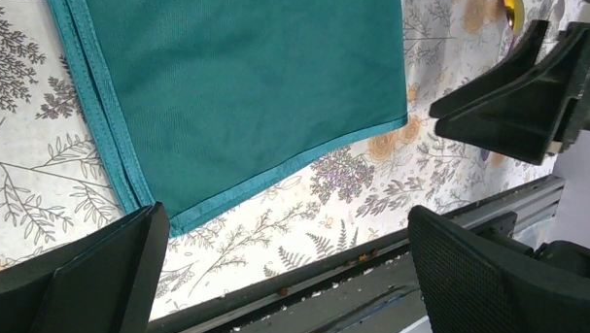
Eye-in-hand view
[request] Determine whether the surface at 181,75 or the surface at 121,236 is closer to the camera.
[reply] The surface at 121,236.
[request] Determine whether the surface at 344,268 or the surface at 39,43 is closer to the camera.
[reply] The surface at 39,43.
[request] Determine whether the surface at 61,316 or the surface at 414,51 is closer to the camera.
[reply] The surface at 61,316.
